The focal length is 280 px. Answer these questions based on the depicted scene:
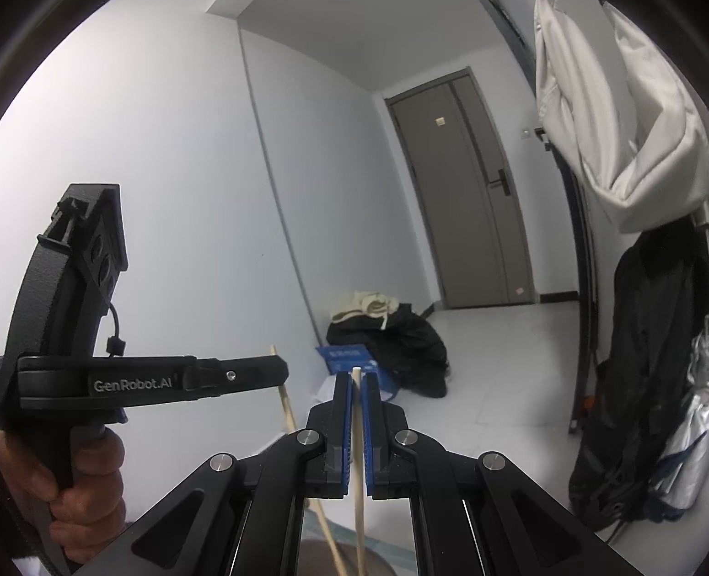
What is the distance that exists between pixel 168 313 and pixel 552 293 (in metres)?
2.45

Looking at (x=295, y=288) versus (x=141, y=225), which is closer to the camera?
(x=141, y=225)

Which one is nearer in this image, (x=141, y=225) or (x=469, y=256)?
(x=141, y=225)

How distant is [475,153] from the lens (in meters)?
1.91

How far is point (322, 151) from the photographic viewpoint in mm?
1570

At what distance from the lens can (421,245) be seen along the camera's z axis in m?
2.40

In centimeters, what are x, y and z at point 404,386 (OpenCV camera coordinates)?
(25.6, 50.2, 137.7)

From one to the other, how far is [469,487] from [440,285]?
2.51m

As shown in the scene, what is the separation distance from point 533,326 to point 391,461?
76.41 inches

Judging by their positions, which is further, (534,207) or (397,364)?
(534,207)

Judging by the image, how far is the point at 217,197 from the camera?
1.02m

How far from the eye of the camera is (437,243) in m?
2.37

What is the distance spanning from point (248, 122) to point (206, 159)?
0.34 m

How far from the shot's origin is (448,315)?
2311 millimetres

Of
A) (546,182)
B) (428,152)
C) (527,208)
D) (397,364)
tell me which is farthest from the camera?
(428,152)

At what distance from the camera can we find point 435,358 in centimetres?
121.3

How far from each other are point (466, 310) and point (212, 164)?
84.31 inches

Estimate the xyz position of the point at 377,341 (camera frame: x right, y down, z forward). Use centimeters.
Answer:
(9.8, 23.1, 120.3)

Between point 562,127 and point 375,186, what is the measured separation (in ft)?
6.13

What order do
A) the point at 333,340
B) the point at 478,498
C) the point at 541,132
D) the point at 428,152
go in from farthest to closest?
the point at 428,152 → the point at 333,340 → the point at 541,132 → the point at 478,498

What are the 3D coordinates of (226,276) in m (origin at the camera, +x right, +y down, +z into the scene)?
(-0.504, -0.051, 1.033)

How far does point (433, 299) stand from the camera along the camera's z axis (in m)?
2.50

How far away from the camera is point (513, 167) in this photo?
1.76 meters
